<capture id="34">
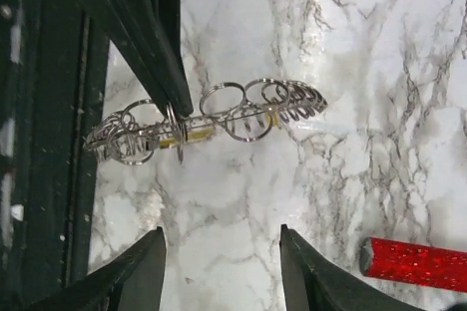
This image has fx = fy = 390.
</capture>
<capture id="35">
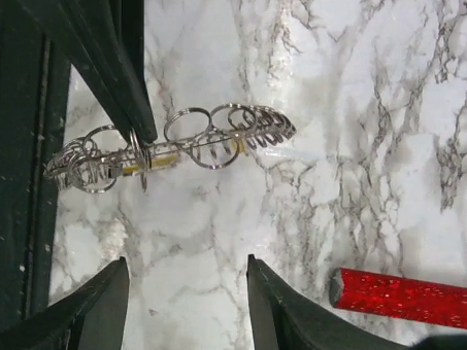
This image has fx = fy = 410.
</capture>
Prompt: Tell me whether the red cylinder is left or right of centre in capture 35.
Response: right

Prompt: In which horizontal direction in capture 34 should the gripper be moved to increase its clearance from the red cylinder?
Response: left

